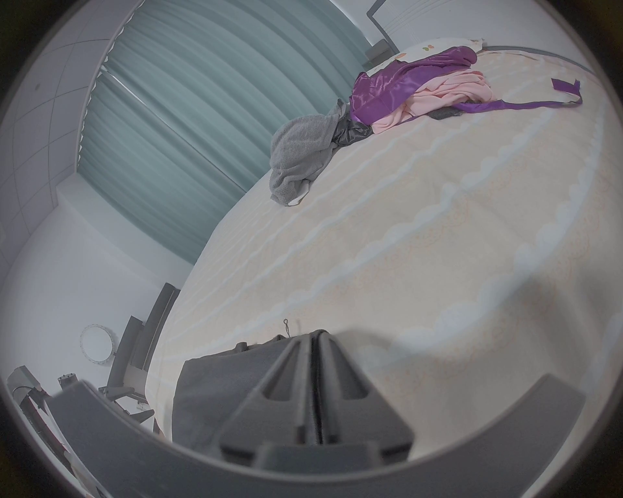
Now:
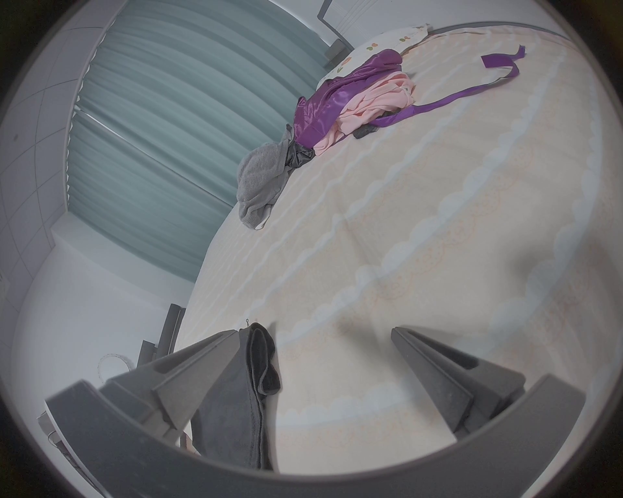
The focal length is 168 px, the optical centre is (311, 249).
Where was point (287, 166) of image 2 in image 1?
[333, 143]
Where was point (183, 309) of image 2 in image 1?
[177, 290]
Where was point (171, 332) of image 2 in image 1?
[161, 312]
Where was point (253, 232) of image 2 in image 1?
[283, 209]
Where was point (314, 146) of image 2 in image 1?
[374, 123]
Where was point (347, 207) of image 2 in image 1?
[457, 178]
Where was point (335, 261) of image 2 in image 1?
[466, 240]
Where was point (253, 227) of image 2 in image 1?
[286, 202]
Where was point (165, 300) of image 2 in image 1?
[160, 278]
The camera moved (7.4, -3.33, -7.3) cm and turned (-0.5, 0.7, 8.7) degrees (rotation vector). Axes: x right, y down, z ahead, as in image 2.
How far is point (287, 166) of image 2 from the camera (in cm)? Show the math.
Match in image 1: (333, 143)
Lens distortion: too large to triangulate
Depth ≈ 42.5 cm
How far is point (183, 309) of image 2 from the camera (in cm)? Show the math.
Match in image 1: (177, 290)
Lens distortion: too large to triangulate
Depth ≈ 200.2 cm
